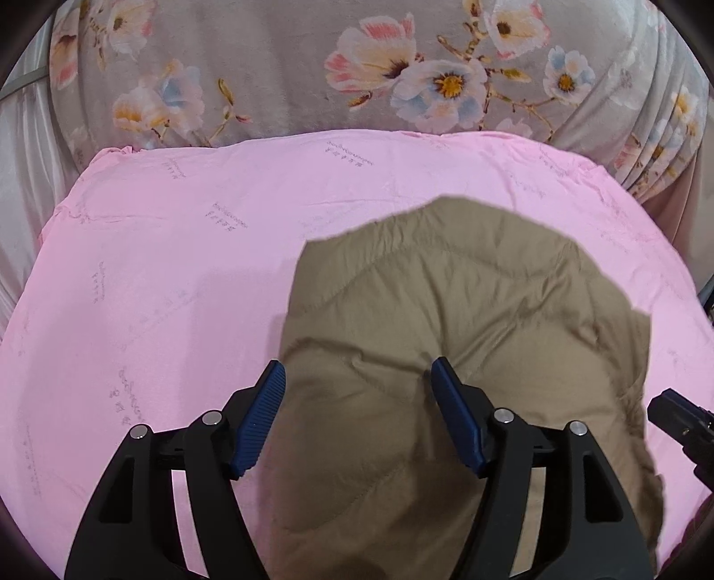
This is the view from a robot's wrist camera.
Which is farther away in this picture, the pink sheet at x=178, y=276 or the tan quilted jacket at x=446, y=312? Answer: the pink sheet
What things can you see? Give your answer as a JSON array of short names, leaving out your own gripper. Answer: ["olive-tan puffy fabric item", "pink sheet with small printed writing", "grey floral fabric"]
Which is at less depth: the point at x=404, y=413 or the point at x=374, y=269? Answer: the point at x=404, y=413
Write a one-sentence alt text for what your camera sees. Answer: A robot gripper reaches toward a puffy olive-tan fabric item on a pink sheet, with floral fabric behind.
If you stretched a string from the floral blanket at x=312, y=67 straight to the tan quilted jacket at x=446, y=312, how long would it be? Answer: 53.5 cm
Give me the range from the camera to the floral blanket at x=312, y=67. Answer: 40.1 cm
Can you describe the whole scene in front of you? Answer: A puffy, olive-tan piece of fabric, which looks like a garment, lies on a pink sheet printed with small grey writing. Behind it is grey fabric with large flowers in white, pink and pale blue. My two black gripper fingers with blue pads reach in from the bottom of the view, over the olive-tan fabric and the sheet.
